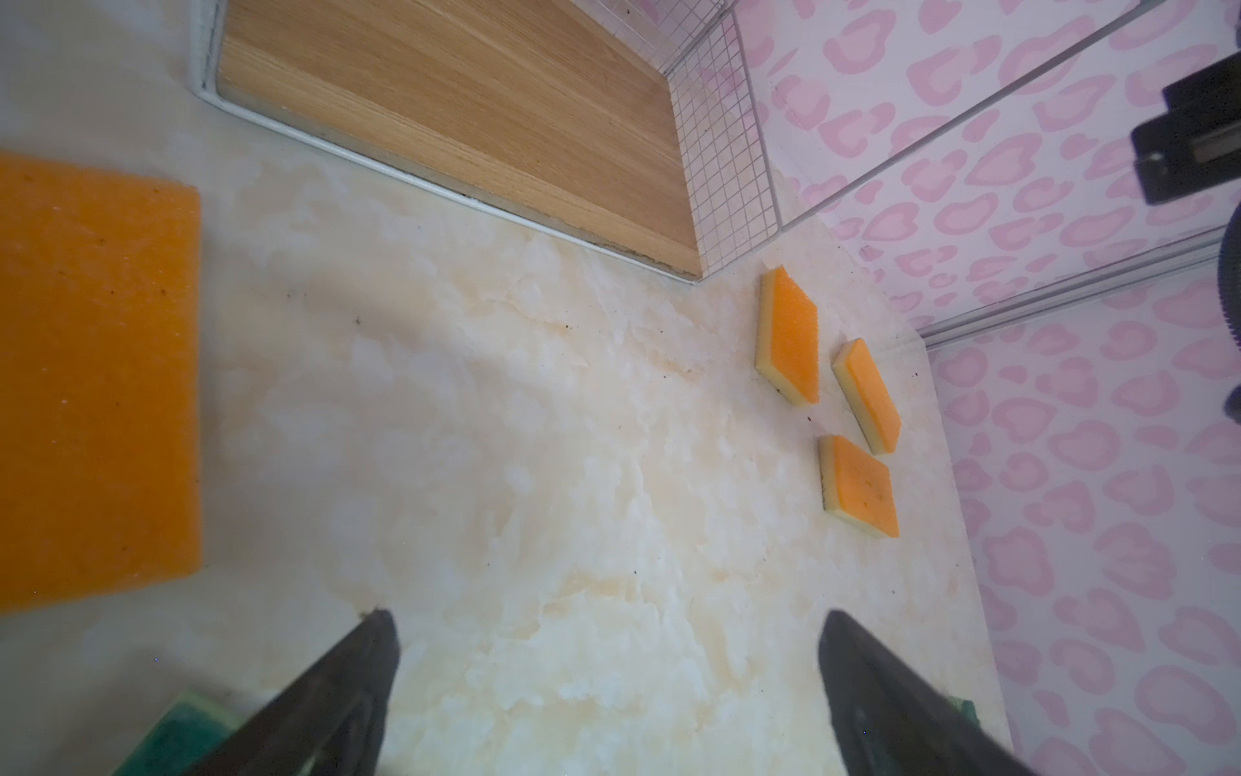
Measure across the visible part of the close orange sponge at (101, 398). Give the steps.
Actual size ≈ 11.5 cm
Opposite edges: (101, 170), (101, 594)
Size in pixels = 594 − 170 = 424 px
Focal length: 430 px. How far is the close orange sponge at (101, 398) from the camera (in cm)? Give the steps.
Depth = focal length × actual size / size in pixels = 430 × 11.5 / 424 = 11.7 cm
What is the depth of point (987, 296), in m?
0.747
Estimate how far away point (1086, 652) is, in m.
0.576
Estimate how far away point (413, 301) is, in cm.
20.2
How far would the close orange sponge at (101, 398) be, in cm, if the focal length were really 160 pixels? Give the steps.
Depth = focal length × actual size / size in pixels = 160 × 11.5 / 424 = 4.3 cm
